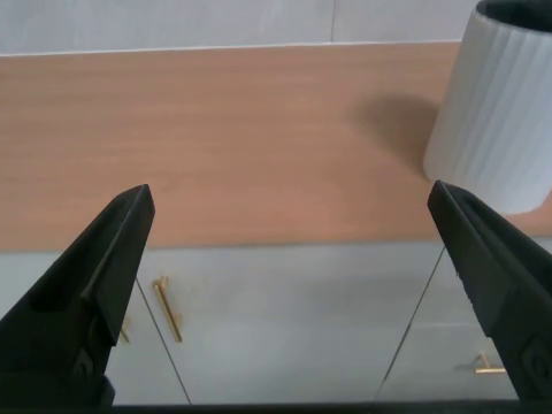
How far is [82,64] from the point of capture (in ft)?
2.652

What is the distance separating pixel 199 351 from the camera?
651 mm

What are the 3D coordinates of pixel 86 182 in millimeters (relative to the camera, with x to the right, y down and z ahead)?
(-255, -33, 497)

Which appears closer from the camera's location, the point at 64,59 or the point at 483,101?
the point at 483,101

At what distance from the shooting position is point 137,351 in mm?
636

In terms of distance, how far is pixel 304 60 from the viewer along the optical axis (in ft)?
2.715

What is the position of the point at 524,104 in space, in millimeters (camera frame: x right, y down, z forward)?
(242, -100, 370)

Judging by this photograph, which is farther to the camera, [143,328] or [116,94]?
[116,94]

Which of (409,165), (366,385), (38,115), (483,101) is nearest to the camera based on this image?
(483,101)

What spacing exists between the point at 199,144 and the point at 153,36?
0.444m

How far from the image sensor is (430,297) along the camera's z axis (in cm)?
56.3

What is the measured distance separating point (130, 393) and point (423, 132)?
2.548 ft

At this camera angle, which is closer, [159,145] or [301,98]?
[159,145]

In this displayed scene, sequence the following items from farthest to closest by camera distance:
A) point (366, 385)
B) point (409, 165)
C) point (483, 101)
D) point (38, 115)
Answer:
point (366, 385) > point (38, 115) > point (409, 165) > point (483, 101)

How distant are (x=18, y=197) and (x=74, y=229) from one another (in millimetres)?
114

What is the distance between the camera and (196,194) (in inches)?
18.74

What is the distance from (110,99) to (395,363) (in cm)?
74.3

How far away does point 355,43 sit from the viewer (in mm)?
902

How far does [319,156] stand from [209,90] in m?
0.291

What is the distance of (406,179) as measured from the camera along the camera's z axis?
503mm

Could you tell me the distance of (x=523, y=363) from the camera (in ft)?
0.287

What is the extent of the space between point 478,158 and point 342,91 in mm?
345

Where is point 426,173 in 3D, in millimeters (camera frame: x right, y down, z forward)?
(201, -45, 508)
